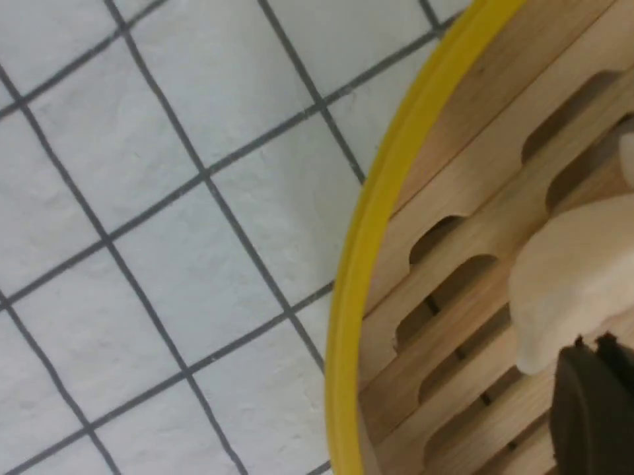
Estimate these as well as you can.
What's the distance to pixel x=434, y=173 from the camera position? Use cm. I'd estimate 15.1 cm.
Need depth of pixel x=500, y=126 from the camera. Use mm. Pixel x=500, y=126 sits about 147 mm away.
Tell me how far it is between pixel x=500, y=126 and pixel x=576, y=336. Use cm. Roughly 5.4 cm.
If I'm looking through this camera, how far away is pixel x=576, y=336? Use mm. 129 mm from the camera.
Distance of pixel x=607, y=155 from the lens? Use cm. It's 14.9 cm away.
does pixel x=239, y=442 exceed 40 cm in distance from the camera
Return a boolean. False
